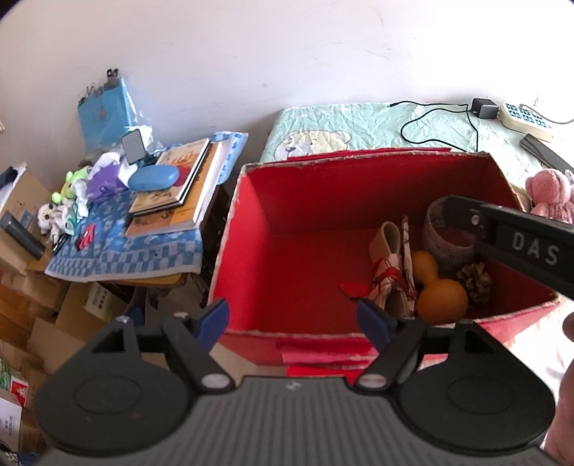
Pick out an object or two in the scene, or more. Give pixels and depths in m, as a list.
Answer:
- orange gourd [440, 290]: 0.235 m
- pine cone [474, 278]: 0.240 m
- open red cardboard box [309, 201]: 0.320 m

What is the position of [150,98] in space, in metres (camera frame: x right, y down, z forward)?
(-0.419, -0.405, 0.614)

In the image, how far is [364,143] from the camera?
477mm

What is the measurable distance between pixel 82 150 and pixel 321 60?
0.834m

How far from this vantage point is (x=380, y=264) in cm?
28.2

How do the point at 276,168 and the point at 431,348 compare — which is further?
the point at 276,168

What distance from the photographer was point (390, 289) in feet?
0.835

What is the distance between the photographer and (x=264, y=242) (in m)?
0.345

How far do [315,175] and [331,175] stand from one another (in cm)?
1.7

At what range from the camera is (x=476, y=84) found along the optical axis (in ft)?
1.497

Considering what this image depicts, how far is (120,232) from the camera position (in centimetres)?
48.5

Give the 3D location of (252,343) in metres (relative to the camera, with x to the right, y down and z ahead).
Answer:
(-0.032, 0.081, 0.190)

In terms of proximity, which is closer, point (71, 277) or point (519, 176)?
point (519, 176)

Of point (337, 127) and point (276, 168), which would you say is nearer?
point (276, 168)

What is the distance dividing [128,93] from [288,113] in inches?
19.18

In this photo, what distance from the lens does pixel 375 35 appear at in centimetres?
43.7

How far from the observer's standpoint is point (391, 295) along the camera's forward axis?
0.259 meters

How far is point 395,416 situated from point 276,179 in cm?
27.4
